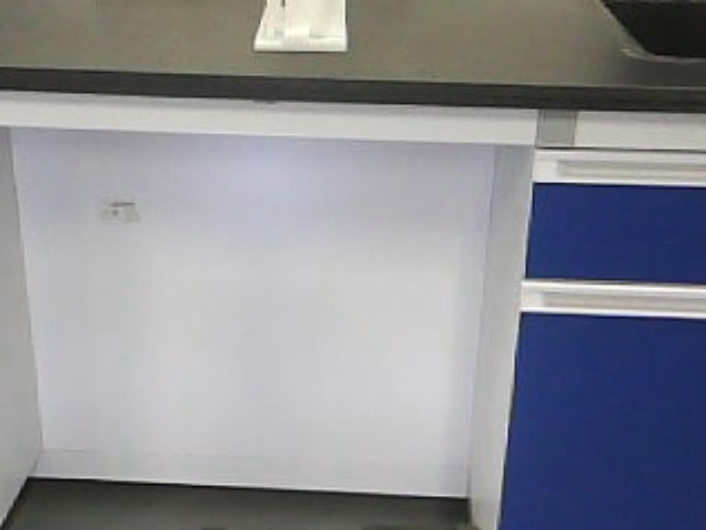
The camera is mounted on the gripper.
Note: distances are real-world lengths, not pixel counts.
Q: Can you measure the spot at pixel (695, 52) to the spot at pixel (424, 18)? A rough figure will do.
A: 0.4 m
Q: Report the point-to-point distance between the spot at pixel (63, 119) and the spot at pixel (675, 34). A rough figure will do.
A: 0.9 m
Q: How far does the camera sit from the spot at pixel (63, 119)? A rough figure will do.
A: 1.1 m
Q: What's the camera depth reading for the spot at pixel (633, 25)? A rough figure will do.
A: 1.6 m
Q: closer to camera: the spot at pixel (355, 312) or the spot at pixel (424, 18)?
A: the spot at pixel (424, 18)
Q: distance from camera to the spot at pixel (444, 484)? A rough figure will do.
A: 1.7 m
